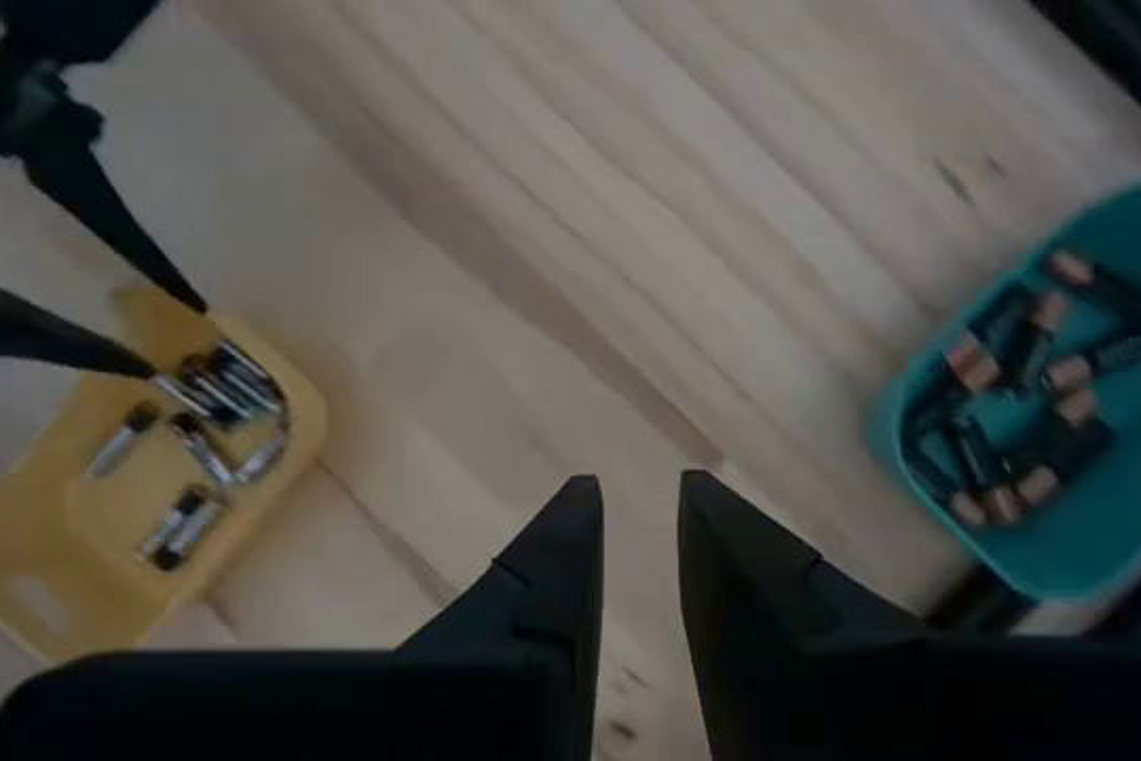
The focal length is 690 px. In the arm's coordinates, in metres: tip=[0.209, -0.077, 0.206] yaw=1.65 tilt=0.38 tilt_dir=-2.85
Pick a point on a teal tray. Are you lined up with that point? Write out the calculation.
Teal tray: pixel (1061, 392)
Spot straight below the gripper: (619, 428)
Gap right in the image ≈ 0.197 m
Gap up in the image ≈ 0.018 m
Image right, in the arm's axes = (cos(yaw), sin(yaw)) = (cos(1.65), sin(1.65)) = (-0.079, 0.997)
Image up, in the arm's axes = (-sin(yaw), cos(yaw)) = (-0.997, -0.079)
Move = gap right · image right + gap up · image up = 0.197 · (-0.079, 0.997) + 0.018 · (-0.997, -0.079) = (-0.034, 0.195) m
Target = tip + move = (0.209, -0.077) + (-0.034, 0.195) = (0.175, 0.118) m
Distance to move = √((-0.034)² + 0.195²) = 0.198 m
Lined up (within 0.02 m)? 0.198 ≥ 0.02, so no
